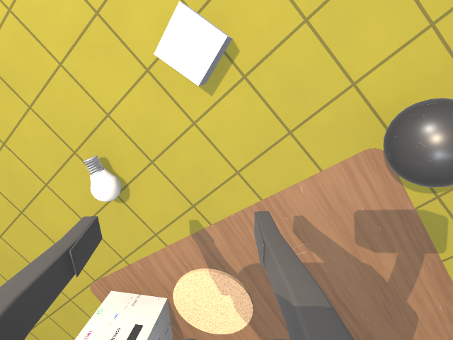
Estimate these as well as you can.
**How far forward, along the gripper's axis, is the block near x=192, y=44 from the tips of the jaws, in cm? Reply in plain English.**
The fingertips would come level with the block near x=192, y=44 after a forward move of 7 cm.

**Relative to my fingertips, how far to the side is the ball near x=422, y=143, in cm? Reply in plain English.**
To line the gripper up with the ball near x=422, y=143, it needs to move 14 cm to the right.

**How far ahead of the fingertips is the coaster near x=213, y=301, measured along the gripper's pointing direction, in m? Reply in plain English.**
In the pointing direction, the distance still to close between the jaws and the coaster near x=213, y=301 is 0.09 m.

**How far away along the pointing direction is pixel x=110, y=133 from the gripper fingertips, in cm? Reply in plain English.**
Looking down the gripper's axis, the fingertips are behind pixel x=110, y=133 by 11 cm.

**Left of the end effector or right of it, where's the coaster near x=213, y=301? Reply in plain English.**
Measured against the claw, the coaster near x=213, y=301 lies right.

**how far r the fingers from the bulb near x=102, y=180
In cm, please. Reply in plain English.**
The straight-line distance between the gripper tips and the bulb near x=102, y=180 is 12 cm.

